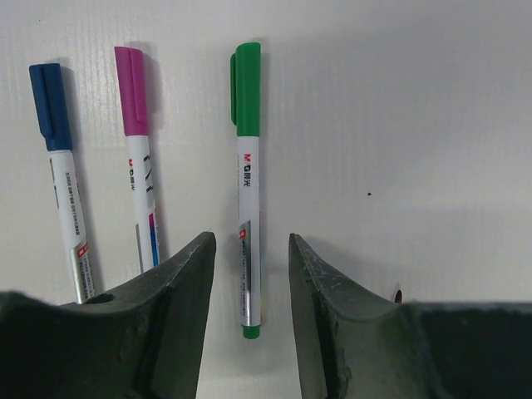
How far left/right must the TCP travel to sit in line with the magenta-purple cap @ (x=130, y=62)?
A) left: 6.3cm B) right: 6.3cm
A)
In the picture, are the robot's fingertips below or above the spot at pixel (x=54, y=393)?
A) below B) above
B)
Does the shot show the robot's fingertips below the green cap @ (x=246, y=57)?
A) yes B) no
A)
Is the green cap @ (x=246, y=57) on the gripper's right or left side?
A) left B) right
A)
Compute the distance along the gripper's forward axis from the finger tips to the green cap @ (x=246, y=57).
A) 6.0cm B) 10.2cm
A)
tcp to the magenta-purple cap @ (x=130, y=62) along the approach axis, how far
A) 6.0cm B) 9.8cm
A)
